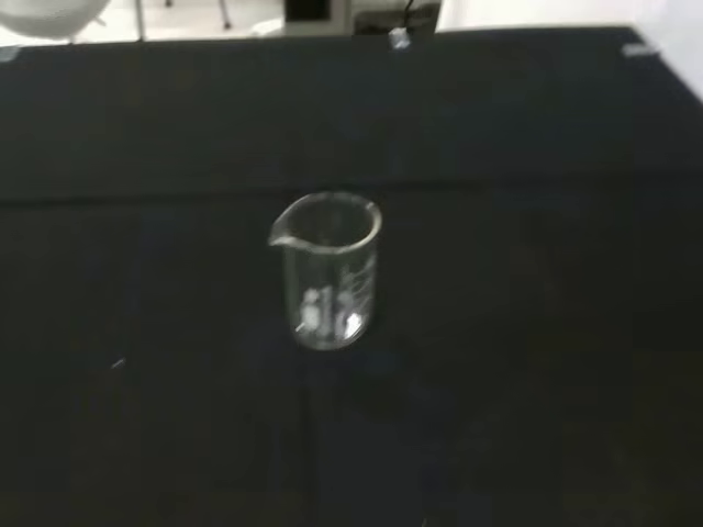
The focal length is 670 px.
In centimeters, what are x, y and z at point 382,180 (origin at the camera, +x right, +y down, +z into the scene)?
(2.8, -8.5, 67.4)

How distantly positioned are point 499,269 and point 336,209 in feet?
0.55

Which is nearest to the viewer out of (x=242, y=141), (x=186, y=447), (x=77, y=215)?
(x=186, y=447)

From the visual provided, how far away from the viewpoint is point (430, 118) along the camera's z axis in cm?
76.5

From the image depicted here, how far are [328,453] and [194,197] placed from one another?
1.015 feet

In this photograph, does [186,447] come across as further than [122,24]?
No

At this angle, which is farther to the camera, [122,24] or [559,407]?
[122,24]

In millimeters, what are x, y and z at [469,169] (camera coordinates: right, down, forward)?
(118, -98, 692)

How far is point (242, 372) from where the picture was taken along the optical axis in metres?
0.49

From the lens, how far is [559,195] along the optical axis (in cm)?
66.1

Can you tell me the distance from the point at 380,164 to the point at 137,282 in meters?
0.28

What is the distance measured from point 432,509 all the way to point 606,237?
0.32 meters

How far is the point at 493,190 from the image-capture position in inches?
26.24

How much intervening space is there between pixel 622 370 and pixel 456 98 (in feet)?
1.35

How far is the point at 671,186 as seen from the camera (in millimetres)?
678

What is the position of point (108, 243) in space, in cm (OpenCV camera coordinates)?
(-21.7, -1.9, 59.5)

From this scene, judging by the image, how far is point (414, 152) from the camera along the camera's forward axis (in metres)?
0.71

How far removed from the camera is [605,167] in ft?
2.30

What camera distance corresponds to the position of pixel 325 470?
436 millimetres

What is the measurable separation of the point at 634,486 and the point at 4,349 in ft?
1.48

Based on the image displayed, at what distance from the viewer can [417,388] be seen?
0.49m

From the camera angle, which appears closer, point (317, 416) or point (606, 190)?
point (317, 416)

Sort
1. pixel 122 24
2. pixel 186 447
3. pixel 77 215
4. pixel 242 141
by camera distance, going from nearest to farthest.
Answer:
1. pixel 186 447
2. pixel 77 215
3. pixel 242 141
4. pixel 122 24
